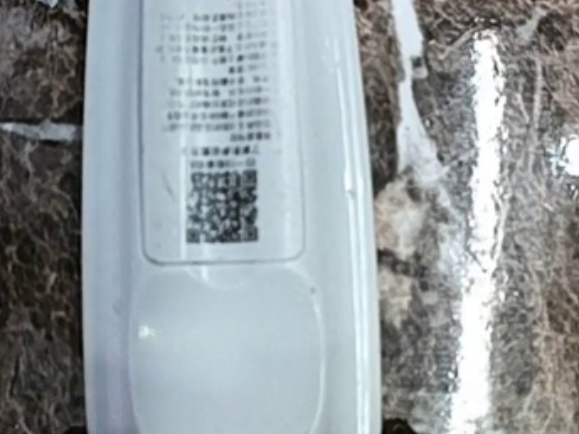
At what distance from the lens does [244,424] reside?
0.273 feet

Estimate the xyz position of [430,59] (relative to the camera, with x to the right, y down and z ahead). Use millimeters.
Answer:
(29, -31, 112)

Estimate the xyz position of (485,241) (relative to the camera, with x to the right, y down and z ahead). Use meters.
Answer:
(0.038, 0.005, 0.108)

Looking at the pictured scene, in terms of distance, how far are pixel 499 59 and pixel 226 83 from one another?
0.202 feet

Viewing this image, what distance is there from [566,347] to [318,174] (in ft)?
0.212

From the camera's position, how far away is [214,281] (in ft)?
0.274

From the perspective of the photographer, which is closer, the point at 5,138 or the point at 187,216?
the point at 187,216

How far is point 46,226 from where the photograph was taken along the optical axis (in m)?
0.107

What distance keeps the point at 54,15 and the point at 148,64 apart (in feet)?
0.143

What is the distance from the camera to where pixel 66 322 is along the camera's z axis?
4.13 inches

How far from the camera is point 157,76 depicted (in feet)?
0.278

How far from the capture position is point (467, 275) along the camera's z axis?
0.353ft

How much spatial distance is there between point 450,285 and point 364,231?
0.028 m

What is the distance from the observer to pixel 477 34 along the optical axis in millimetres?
113

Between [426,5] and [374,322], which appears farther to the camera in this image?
[426,5]

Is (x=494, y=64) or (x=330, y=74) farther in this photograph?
(x=494, y=64)

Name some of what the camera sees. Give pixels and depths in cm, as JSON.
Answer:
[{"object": "labelled cover plate", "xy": [219, 86], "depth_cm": 8.4}]

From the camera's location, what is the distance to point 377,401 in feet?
0.301
